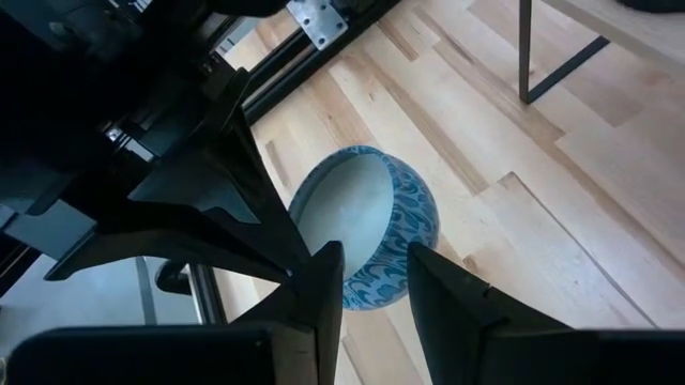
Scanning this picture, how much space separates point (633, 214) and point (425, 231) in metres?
0.26

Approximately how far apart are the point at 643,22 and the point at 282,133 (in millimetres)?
388

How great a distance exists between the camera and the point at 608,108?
31.0 centimetres

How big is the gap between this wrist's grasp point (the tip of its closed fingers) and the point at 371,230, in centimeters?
1.7

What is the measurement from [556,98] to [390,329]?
0.28 meters

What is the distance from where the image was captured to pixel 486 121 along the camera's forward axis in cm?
35.7

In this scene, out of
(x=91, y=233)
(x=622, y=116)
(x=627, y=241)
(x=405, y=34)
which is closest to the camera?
(x=91, y=233)

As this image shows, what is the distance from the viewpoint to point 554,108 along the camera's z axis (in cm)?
33.1

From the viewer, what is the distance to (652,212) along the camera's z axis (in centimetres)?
27.2

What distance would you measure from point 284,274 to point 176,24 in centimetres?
8.9

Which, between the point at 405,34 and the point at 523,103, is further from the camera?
the point at 405,34

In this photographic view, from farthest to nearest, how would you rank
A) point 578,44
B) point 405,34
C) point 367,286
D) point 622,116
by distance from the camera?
point 405,34 → point 578,44 → point 622,116 → point 367,286

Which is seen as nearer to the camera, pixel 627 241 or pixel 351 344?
pixel 627 241

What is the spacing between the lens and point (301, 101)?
48.4 cm

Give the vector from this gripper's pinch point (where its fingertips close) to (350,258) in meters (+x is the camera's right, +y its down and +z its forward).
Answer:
(-0.008, 0.004, 0.018)

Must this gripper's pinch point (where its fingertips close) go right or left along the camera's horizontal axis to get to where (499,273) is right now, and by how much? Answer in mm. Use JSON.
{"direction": "right", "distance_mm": 126}

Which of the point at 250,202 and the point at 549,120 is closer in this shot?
the point at 250,202

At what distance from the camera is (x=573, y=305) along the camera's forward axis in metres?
0.28

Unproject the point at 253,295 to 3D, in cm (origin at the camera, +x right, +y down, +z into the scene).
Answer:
(-11.1, 11.9, 41.5)

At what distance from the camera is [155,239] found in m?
0.11

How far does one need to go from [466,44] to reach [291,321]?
1.365ft

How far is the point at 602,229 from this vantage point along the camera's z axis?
0.929ft

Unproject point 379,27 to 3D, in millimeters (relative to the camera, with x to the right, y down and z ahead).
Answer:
(45, -227, 463)

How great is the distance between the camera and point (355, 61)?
46.3cm

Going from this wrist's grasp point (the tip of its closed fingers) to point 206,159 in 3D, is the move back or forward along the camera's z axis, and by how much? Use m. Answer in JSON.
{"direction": "back", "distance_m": 0.018}

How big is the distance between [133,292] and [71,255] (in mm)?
2020

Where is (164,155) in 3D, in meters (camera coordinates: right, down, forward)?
(-0.046, -0.010, 0.088)
